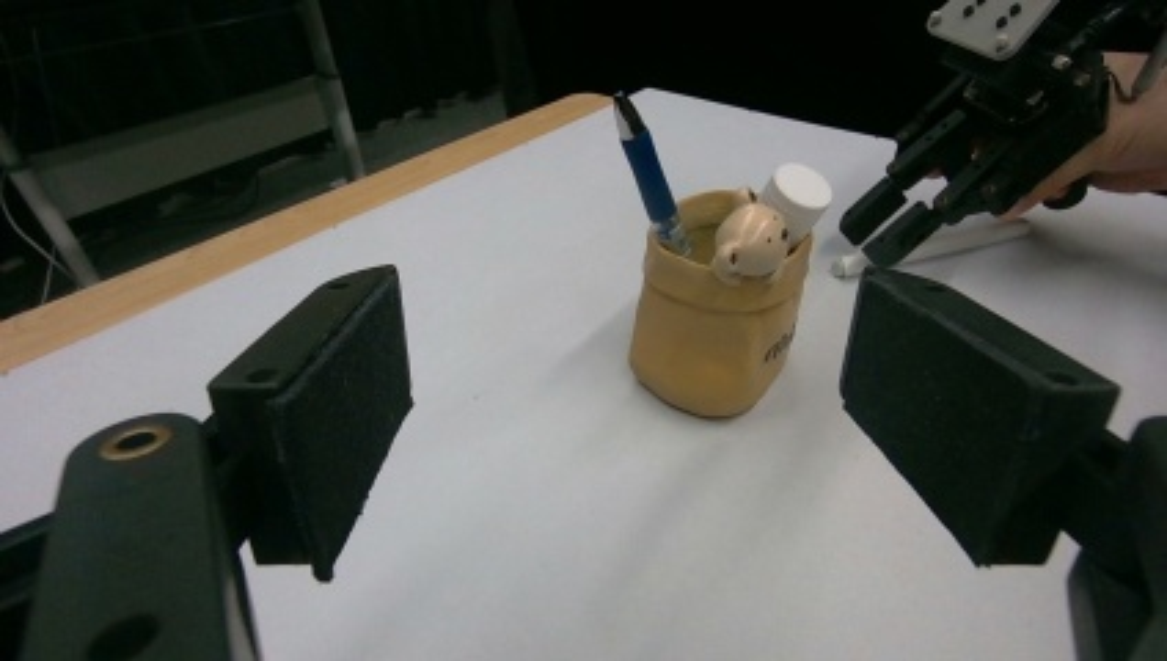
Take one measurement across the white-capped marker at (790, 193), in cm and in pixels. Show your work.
Real size ≈ 2.4 cm
Opposite edges: (773, 176), (816, 219)
Size in the image = √((816 − 773)² + (219 − 176)²) = 61 px
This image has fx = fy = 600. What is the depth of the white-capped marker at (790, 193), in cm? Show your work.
Distance = focal length × real size ÷ size in the image = 600 × 2.4 ÷ 61 = 23.6 cm
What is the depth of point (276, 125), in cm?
166.7
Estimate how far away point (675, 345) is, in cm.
26.4
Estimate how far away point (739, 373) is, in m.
0.26
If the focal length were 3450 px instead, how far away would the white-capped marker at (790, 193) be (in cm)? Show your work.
Distance = focal length × real size ÷ size in the image = 3450 × 2.4 ÷ 61 = 135.7 cm
